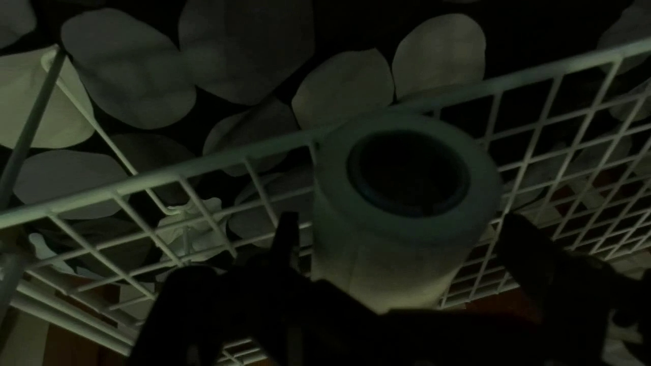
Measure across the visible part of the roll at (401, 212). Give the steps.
Actual size ≈ 5.7 cm
Edge pixels: (315, 167), (471, 248)
Apparent size = √((471 − 315)² + (248 − 167)²) = 176 px
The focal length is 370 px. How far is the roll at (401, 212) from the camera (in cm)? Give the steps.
Distance from the camera = focal length × actual size ÷ apparent size = 370 × 5.7 ÷ 176 = 12.0 cm
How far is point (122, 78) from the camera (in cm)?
26.6
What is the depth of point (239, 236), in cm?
39.6
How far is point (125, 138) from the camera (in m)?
0.316
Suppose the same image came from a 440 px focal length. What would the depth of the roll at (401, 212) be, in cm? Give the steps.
Distance from the camera = focal length × actual size ÷ apparent size = 440 × 5.7 ÷ 176 = 14.2 cm
